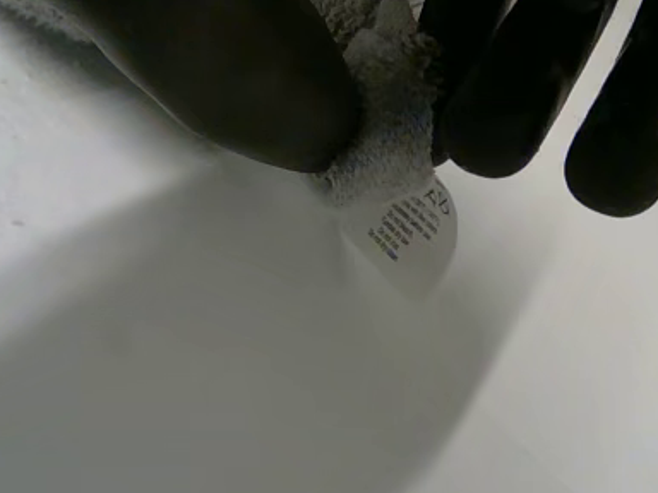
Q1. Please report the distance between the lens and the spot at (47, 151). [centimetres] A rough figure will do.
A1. About 16 cm.

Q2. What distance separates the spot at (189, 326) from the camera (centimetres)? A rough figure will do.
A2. 15 cm from the camera.

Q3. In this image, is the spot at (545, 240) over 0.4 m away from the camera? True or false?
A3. false

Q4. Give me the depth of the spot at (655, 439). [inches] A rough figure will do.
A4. I'd estimate 8 in.

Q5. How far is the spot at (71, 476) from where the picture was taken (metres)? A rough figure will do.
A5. I'd say 0.12 m.

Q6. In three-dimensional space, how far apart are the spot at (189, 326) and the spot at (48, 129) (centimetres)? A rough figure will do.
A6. Best guess: 6 cm.

